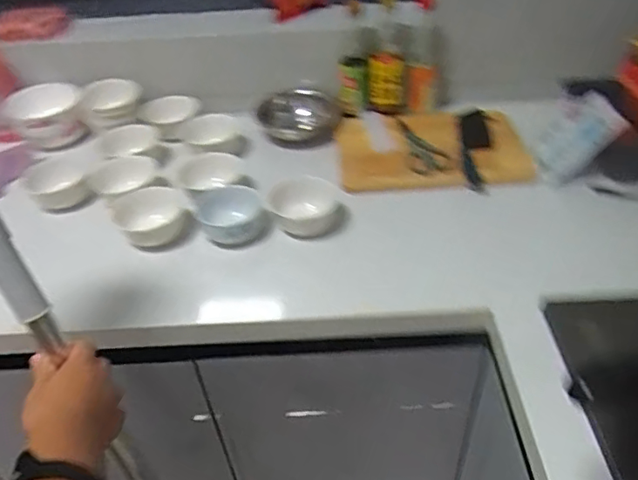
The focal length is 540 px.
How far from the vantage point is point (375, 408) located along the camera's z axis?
1128 mm

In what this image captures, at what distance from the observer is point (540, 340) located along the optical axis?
2.707 ft

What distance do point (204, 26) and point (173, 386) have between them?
74.2cm

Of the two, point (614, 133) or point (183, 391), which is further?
point (183, 391)

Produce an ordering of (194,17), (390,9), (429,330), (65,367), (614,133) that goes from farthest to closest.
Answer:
1. (194,17)
2. (390,9)
3. (614,133)
4. (429,330)
5. (65,367)

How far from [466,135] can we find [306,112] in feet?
1.075

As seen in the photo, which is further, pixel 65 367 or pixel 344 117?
pixel 344 117

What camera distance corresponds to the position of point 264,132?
106.9 centimetres

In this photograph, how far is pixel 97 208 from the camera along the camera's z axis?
92.1cm

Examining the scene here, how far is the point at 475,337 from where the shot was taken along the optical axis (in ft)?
2.530

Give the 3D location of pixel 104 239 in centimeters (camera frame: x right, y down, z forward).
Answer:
(-35.3, -0.1, 90.4)

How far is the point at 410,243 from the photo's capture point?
924 mm

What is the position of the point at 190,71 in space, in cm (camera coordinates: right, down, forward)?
(-27.5, -36.1, 116.6)

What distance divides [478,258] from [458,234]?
55mm

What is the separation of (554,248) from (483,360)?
0.277m

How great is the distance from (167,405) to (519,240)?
73.9cm

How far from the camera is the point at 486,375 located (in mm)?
1020

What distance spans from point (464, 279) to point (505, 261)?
0.072m

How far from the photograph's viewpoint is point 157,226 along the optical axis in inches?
35.24

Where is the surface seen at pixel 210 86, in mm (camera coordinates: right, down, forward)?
(-231, -326, 1158)

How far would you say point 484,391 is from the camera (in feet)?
3.397

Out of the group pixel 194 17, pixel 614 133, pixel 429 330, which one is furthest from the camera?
pixel 194 17

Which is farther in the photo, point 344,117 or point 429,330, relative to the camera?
point 344,117
